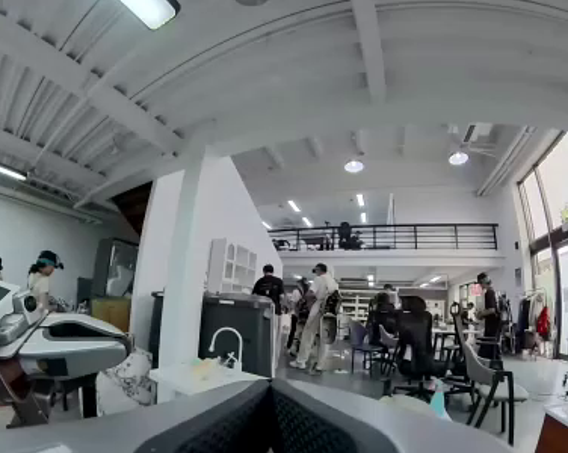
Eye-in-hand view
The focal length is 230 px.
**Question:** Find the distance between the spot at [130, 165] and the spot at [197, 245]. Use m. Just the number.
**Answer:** 1.68

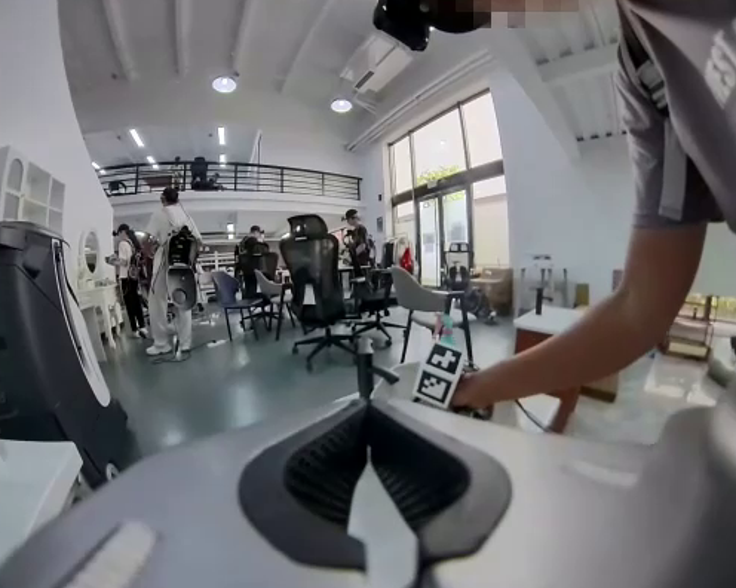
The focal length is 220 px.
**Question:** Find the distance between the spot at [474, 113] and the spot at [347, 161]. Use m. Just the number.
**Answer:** 4.06

